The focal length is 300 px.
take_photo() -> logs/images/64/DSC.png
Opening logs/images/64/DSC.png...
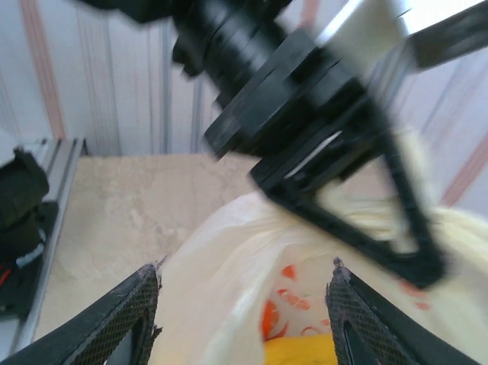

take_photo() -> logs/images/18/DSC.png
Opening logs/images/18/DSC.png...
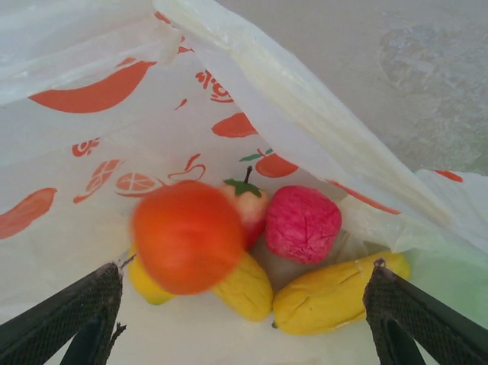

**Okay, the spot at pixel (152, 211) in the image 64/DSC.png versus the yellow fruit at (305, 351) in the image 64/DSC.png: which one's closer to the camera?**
the yellow fruit at (305, 351) in the image 64/DSC.png

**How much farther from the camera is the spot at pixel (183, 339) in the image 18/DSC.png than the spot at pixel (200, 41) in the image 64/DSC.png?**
137 millimetres

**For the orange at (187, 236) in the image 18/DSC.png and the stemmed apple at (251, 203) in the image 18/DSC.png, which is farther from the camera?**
the stemmed apple

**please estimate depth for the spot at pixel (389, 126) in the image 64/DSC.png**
117 millimetres

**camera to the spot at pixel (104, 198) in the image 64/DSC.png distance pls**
518 millimetres

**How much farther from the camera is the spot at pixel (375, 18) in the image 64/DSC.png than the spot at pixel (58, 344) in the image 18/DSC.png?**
50 millimetres

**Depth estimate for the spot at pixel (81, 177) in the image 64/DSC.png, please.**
554 millimetres

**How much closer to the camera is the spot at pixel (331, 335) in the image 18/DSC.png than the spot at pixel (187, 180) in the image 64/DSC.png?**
309 millimetres

